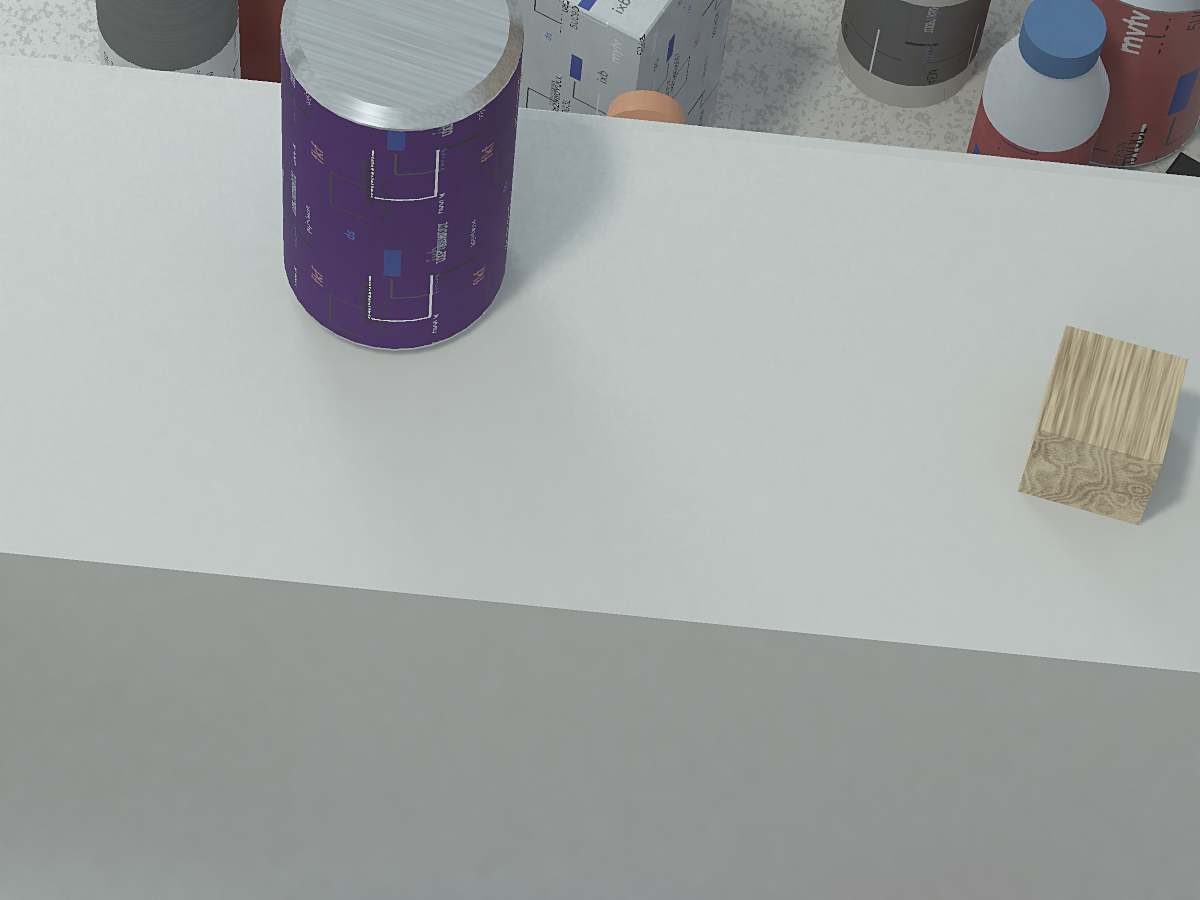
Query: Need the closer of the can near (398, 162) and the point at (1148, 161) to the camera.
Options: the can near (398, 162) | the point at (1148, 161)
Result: the can near (398, 162)
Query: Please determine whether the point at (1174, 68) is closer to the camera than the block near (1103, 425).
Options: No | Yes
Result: No
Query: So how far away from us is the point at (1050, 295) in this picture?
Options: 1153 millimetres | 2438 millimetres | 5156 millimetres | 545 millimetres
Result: 1153 millimetres
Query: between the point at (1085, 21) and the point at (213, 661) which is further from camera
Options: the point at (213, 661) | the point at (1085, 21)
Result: the point at (1085, 21)
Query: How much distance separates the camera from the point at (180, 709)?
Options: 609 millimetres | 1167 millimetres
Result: 1167 millimetres
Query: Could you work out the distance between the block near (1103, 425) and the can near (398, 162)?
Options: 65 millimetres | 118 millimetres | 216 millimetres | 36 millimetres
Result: 216 millimetres
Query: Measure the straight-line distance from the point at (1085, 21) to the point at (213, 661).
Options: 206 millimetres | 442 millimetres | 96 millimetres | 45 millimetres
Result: 442 millimetres
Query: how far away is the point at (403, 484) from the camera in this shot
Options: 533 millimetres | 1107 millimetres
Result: 1107 millimetres
